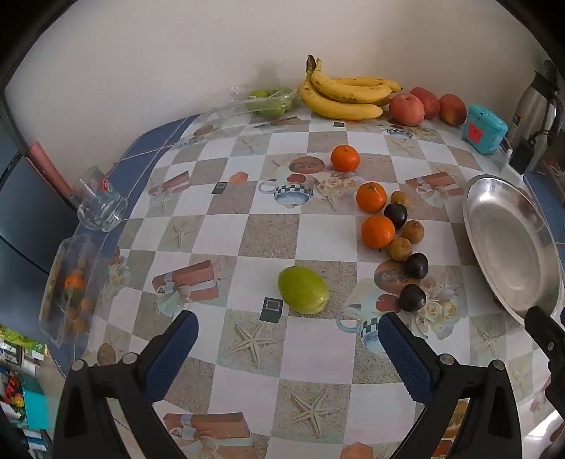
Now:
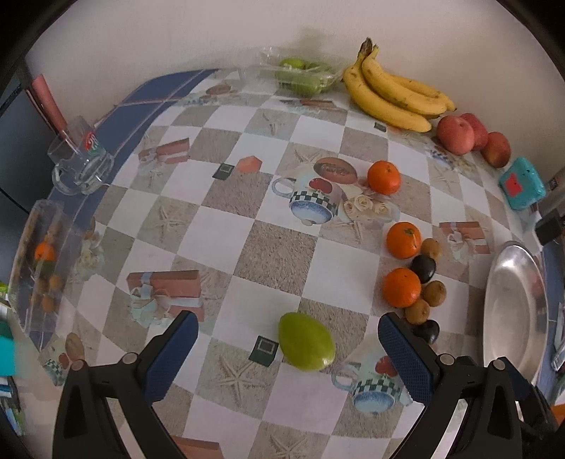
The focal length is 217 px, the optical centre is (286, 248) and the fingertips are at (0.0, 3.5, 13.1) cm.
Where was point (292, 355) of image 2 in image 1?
[292, 301]
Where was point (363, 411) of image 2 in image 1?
[376, 353]
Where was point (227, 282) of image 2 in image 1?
[234, 262]
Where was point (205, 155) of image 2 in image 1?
[203, 180]
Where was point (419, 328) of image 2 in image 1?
[406, 262]
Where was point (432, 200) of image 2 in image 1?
[394, 165]
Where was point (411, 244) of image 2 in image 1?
[376, 196]
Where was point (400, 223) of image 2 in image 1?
[363, 184]
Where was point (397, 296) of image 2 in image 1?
[374, 238]
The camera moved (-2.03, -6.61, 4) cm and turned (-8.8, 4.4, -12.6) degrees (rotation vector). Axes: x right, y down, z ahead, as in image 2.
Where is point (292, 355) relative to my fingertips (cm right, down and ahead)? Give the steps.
Match in image 1: (292, 301)
Lens distortion: too large to triangulate
Depth by eye ≈ 14.5 cm
Right of the camera ≈ 0.5 cm
Down from the camera ≈ 7.8 cm
Offset = (right, down, depth) − fingertips = (0.5, 7.8, 14.5) − (0.0, 3.5, 13.1) = (0.5, 4.3, 1.4) cm
Between the fingers? no
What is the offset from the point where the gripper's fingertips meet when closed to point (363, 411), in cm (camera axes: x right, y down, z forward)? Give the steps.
Match in image 1: (376, 353)
Lens distortion: too large to triangulate
Depth by eye ≈ 14.7 cm
Right of the camera ≈ 7.0 cm
Down from the camera ≈ 14.8 cm
Offset = (right, down, depth) − fingertips = (7.0, 14.8, 14.7) − (0.0, 3.5, 13.1) = (7.0, 11.3, 1.6) cm
Between the fingers? no
